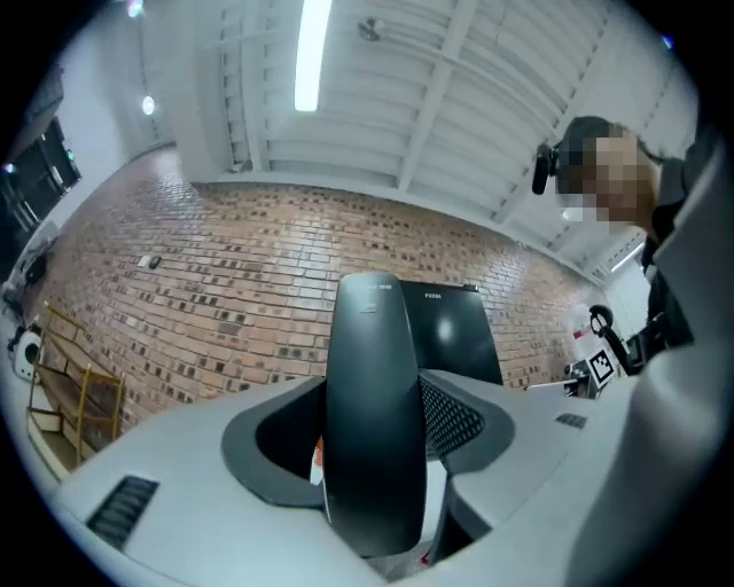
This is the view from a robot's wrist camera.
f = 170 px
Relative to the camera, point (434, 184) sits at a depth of 6 feet.
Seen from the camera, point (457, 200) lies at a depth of 6 feet.
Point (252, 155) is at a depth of 4 feet.
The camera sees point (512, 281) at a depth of 4 feet.
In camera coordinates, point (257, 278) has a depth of 3 feet.
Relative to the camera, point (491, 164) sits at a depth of 5 feet.
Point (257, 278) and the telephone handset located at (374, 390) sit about 3 feet from each other.
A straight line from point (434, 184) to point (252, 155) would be 6 feet long.
